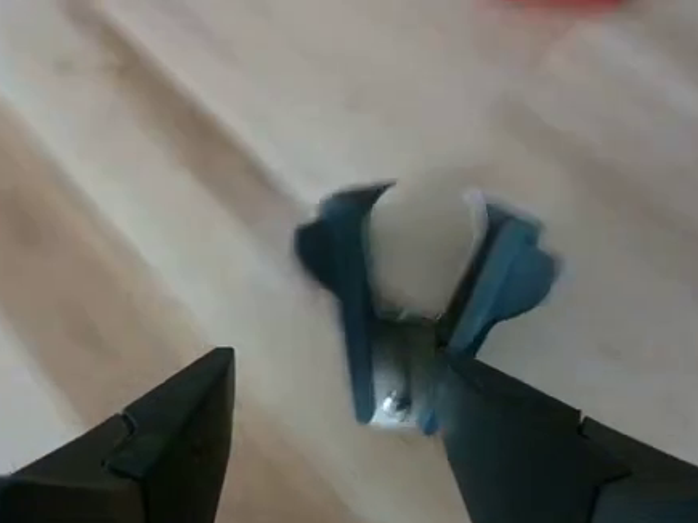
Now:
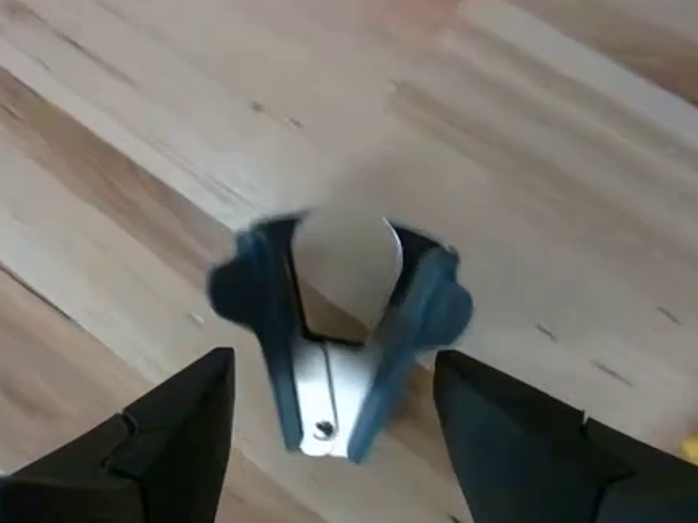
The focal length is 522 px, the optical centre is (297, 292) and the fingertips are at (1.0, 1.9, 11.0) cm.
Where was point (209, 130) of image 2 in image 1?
[307, 116]
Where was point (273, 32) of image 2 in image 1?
[384, 35]
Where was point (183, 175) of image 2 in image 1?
[277, 155]
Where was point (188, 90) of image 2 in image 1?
[292, 78]
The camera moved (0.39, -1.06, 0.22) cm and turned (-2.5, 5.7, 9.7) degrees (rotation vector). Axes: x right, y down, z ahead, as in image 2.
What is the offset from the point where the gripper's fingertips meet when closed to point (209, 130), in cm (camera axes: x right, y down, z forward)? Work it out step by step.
In image 1: (307, 116)
Lens distortion: small
Without the rotation = (307, 116) rotated by (2.5, -5.7, -9.7) degrees = (222, 94)
Shift in y = 94 - 130 = -36 px
Pixels from centre = 94 - 292 = -198 px
Depth = (focal length * move down - pixels from centre * move ahead) / shift = (522 * (-1.06) - (-198) * 0.22) / (-36) = (-553.32 - (-43.56)) / (-36) = -509.76 / (-36) = 14.2 cm
Right of the camera = (x - centre x) * depth / focal length = (209 - 297) * 14.2 / 522 = -2.4 cm
Down from the camera = (y - centre y) * depth / focal length = (130 - 292) * 14.2 / 522 = -4.4 cm
From the fingertips = (right, down, depth) - fingertips = (-2.4, -4.4, 14.2) - (1.0, 1.9, 11.0) = (-3.4, -6.3, 3.2) cm
Would closing now pinch that exact spot? no
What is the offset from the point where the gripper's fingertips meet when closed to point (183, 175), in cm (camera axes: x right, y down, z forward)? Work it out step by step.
In image 1: (277, 155)
Lens distortion: small
Without the rotation = (277, 155) rotated by (2.5, -5.7, -9.7) degrees = (199, 139)
Shift in y = 139 - 175 = -36 px
Pixels from centre = 139 - 292 = -153 px
Depth = (focal length * move down - pixels from centre * move ahead) / shift = (522 * (-1.06) - (-153) * 0.22) / (-36) = (-553.32 - (-33.66)) / (-36) = -519.66 / (-36) = 14.4 cm
Right of the camera = (x - centre x) * depth / focal length = (183 - 297) * 14.4 / 522 = -3.1 cm
Down from the camera = (y - centre y) * depth / focal length = (175 - 292) * 14.4 / 522 = -3.2 cm
From the fingertips = (right, down, depth) - fingertips = (-3.1, -3.2, 14.4) - (1.0, 1.9, 11.0) = (-4.1, -5.1, 3.4) cm
Would closing now pinch that exact spot? no
